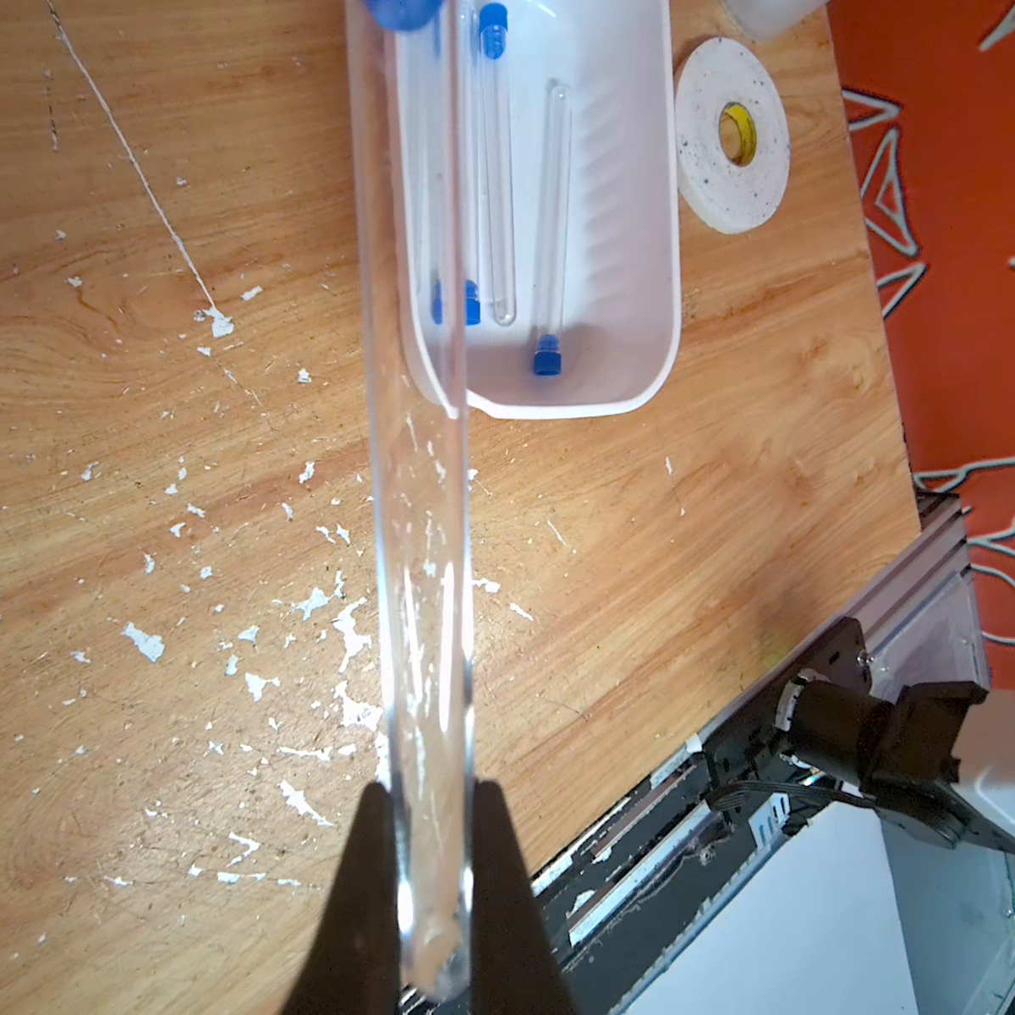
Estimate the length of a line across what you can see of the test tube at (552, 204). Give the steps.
True span ≈ 16.6 cm
Endpoints: (545, 376), (558, 81)
Span in pixels = √((558 - 545)² + (376 - 81)²) = 295 px
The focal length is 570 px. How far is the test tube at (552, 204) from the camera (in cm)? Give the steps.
Distance = focal length · true span / span in pixels = 570 · 16.6 / 295 = 32.1 cm
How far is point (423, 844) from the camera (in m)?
0.10
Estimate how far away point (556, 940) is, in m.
0.36
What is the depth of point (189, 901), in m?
0.27
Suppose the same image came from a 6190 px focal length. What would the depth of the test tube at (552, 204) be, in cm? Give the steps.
Distance = focal length · true span / span in pixels = 6190 · 16.6 / 295 = 348.3 cm
